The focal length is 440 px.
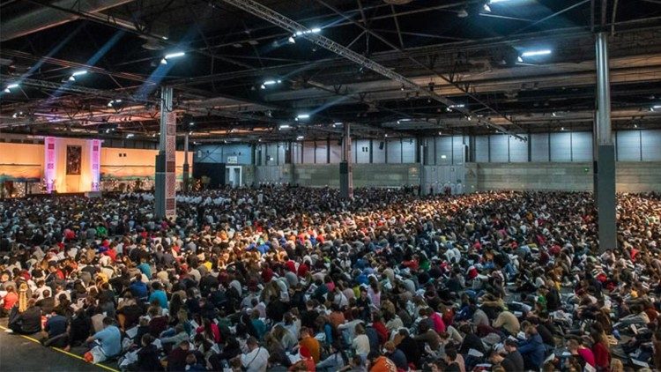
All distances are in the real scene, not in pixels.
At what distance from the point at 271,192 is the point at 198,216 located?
62.7 feet

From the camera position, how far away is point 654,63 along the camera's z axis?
18031 millimetres

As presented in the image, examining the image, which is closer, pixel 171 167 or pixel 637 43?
pixel 637 43

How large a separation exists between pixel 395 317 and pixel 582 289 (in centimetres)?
489

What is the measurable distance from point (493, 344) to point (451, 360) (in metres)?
1.50

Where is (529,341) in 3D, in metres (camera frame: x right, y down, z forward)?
(3.18, 2.49, 7.03)

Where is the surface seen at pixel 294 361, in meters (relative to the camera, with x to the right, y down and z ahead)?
(-0.57, 2.79, 6.99)

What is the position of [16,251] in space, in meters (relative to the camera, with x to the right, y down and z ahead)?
(-10.29, 2.15, 14.41)

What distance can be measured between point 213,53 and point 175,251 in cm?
728

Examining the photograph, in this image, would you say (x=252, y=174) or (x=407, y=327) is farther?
(x=252, y=174)

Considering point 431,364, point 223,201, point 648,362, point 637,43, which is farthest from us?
point 223,201

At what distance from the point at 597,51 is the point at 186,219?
18.8 m

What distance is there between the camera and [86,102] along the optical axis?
30.2 meters

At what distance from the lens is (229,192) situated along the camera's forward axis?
4191 cm

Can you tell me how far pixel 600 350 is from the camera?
6770 mm

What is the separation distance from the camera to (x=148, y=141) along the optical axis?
59531mm

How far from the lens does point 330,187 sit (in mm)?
54719

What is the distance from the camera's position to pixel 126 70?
63.3 feet

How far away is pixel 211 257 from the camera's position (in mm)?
13367

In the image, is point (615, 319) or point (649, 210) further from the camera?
point (649, 210)

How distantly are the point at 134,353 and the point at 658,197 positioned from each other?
1626 inches

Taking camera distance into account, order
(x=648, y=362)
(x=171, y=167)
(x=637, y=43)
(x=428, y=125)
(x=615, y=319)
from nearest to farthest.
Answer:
(x=648, y=362), (x=615, y=319), (x=637, y=43), (x=171, y=167), (x=428, y=125)

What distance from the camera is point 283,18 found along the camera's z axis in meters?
12.1
